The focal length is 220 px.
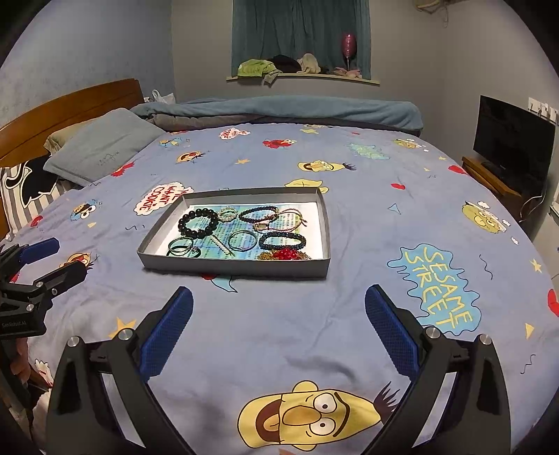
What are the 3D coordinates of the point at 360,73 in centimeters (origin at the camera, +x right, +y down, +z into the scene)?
(90.1, -167.1, 173.6)

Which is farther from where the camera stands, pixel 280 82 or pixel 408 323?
pixel 280 82

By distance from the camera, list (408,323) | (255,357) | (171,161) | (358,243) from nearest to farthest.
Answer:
(408,323), (255,357), (358,243), (171,161)

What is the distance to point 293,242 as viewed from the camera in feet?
1.092

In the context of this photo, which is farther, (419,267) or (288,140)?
(288,140)

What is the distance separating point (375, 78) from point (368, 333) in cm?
241.1

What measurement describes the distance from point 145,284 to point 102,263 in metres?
0.136

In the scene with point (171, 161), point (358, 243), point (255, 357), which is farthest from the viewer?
point (171, 161)

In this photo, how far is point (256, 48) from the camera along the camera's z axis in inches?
73.71

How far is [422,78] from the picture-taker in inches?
58.23

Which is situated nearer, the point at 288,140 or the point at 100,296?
the point at 100,296

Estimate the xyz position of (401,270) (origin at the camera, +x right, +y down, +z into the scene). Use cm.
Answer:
(17.7, 5.7, 26.4)

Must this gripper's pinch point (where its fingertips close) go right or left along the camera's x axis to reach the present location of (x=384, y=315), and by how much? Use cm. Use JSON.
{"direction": "right", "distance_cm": 4.9}

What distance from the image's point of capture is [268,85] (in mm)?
1888

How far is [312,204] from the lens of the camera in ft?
1.345

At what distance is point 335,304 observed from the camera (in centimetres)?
23.8

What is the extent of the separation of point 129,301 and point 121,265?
0.322ft

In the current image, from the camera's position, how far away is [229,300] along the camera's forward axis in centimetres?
25.3

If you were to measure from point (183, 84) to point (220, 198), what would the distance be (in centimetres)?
236.1

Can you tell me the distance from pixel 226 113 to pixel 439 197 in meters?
1.112

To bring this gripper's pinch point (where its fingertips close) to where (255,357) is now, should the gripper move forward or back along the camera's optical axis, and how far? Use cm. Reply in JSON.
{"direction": "forward", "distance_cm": 6.1}

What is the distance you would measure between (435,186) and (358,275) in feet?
1.375

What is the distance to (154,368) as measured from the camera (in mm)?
59

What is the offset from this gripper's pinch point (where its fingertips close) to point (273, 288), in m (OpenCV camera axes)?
(-0.005, 0.038, 0.136)

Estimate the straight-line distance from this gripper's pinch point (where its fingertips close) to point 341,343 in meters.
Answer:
0.125

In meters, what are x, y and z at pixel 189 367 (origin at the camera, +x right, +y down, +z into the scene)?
(-0.092, 0.145, 0.178)

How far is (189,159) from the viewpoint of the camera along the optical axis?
702 millimetres
